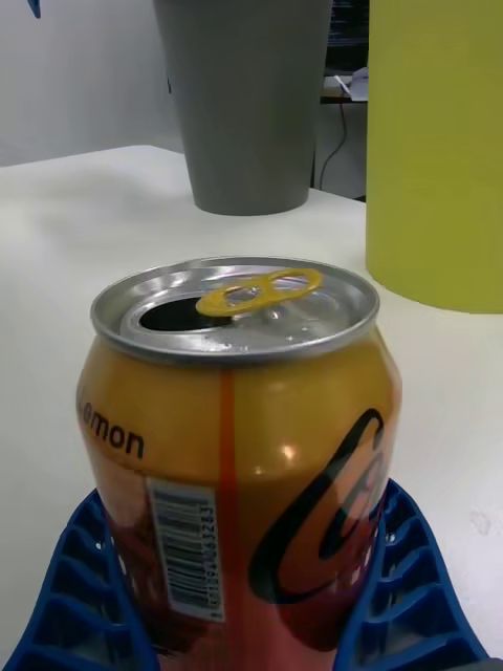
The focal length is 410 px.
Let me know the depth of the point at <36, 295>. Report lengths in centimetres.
approximately 37.0 cm
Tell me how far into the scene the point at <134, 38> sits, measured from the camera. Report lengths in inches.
approximately 58.2 in
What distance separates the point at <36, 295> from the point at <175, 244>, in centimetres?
approximately 16.0 cm
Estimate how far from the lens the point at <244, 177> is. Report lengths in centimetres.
approximately 49.9 cm
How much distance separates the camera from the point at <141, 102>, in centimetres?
approximately 160.3 cm
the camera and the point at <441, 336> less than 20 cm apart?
no
